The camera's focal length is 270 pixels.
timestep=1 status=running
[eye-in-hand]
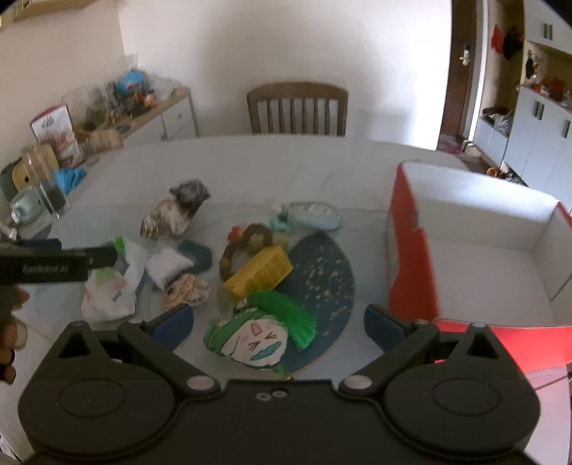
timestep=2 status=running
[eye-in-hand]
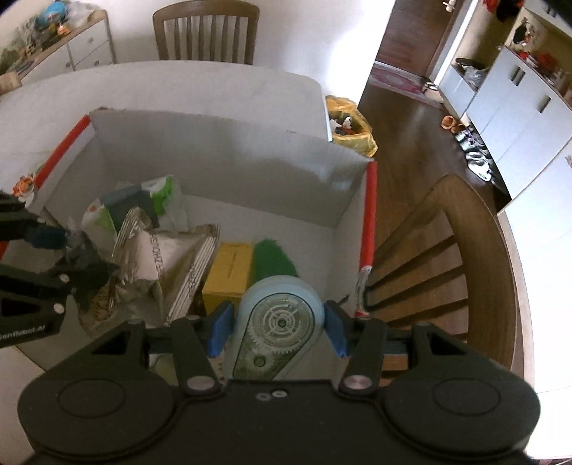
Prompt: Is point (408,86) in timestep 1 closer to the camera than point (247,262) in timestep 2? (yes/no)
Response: no

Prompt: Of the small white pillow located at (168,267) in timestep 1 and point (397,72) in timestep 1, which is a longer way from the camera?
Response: point (397,72) in timestep 1

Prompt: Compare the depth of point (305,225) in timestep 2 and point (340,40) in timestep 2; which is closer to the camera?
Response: point (305,225) in timestep 2

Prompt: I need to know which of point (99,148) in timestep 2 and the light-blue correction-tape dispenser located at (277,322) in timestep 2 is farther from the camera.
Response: point (99,148) in timestep 2

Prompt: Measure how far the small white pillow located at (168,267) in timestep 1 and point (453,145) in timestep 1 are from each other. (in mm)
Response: 2723 millimeters

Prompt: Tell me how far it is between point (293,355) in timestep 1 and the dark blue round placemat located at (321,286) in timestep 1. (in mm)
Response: 82 millimeters

